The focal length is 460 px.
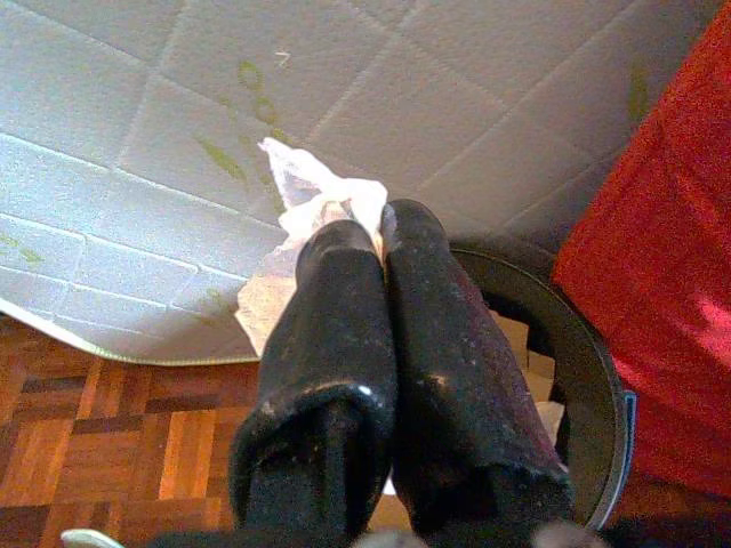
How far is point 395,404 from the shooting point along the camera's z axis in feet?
0.188

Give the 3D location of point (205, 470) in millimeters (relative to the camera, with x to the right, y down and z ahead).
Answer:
(-245, 312, 711)

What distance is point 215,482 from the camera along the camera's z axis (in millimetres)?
697

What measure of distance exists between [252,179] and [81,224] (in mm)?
160

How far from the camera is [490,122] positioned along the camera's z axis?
31.3 centimetres

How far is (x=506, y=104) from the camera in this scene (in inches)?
11.83

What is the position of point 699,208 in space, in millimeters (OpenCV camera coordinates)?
(172, -31, 234)

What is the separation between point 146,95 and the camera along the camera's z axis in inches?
10.87

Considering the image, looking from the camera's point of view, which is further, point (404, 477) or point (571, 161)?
point (571, 161)

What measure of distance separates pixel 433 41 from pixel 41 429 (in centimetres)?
91.2

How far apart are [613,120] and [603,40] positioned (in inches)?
2.76

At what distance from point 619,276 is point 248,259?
12.53 inches

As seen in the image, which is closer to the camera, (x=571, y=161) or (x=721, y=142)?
(x=721, y=142)

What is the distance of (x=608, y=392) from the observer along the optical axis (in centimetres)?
37.8

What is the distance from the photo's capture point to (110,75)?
0.864ft

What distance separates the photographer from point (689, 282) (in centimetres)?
27.1

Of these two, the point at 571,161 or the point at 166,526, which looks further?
the point at 166,526
